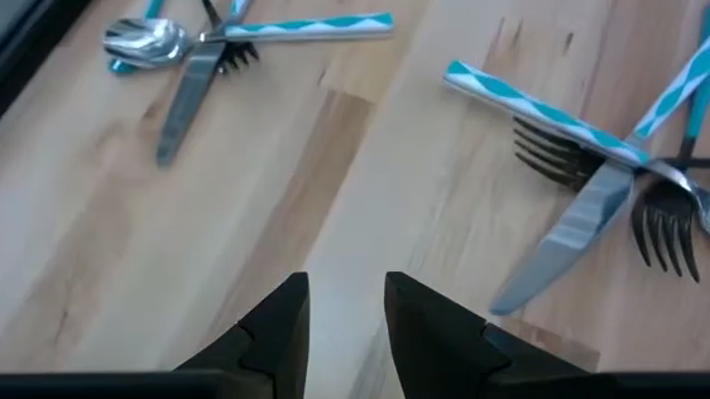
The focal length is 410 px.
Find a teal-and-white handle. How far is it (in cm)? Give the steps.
Position in the image: (478, 83)
Opposite edges: (447, 69), (646, 162)
Span in pixels = √((646 − 447)² + (162 − 69)²) = 220 px
True span ≈ 10.1 cm
Distance = focal length × true span / span in pixels = 410 × 10.1 / 220 = 18.8 cm
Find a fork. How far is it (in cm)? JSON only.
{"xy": [663, 208], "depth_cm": 18.3}
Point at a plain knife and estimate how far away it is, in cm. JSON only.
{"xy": [590, 214], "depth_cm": 18.7}
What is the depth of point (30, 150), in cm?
25.3
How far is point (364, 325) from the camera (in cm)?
18.8
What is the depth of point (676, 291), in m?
0.17
